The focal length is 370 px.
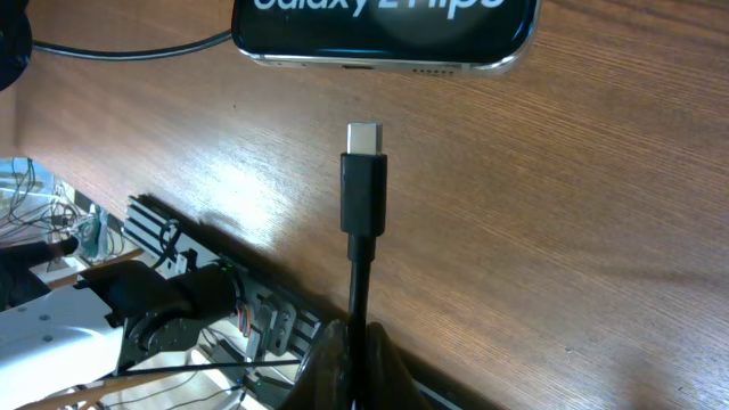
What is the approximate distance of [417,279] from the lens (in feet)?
1.140

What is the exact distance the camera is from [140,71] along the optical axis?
1.595 ft

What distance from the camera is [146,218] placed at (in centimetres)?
48.8

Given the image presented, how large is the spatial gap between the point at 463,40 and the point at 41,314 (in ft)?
1.081

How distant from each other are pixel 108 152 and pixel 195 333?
349mm

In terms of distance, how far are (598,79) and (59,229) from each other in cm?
259.7

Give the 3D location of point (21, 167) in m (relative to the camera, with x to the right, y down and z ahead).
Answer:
(-1.918, -0.202, 2.064)

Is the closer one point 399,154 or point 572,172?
point 572,172

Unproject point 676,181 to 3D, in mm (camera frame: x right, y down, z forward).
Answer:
(217, -15, 252)

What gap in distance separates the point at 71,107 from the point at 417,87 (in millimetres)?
559

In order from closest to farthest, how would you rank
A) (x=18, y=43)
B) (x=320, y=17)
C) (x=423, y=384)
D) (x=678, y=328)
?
(x=320, y=17)
(x=18, y=43)
(x=678, y=328)
(x=423, y=384)

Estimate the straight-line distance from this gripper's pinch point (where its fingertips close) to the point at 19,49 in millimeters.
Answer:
181

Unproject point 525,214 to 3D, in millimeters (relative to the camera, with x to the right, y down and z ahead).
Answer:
(133, 9, 298)

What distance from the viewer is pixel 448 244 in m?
0.330

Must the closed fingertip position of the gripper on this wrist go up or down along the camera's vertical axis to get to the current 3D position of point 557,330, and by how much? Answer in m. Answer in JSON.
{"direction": "down", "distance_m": 0.068}

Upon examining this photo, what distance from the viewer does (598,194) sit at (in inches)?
10.78

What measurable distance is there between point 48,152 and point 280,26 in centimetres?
73.6

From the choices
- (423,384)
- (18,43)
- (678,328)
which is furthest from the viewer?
(423,384)

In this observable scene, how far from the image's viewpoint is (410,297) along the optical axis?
353 mm

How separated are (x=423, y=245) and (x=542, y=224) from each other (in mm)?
102

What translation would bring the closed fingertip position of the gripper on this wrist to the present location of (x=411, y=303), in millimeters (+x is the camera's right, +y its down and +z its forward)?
(48, 60, 258)

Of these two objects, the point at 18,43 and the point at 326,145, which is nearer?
the point at 18,43

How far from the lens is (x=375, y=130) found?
0.087 m

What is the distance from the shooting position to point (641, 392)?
0.278 meters

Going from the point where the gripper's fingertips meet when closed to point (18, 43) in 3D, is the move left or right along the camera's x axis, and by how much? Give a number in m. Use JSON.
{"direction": "left", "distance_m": 0.140}

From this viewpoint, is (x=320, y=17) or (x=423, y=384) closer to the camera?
(x=320, y=17)

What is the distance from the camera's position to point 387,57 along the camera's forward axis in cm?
8.0
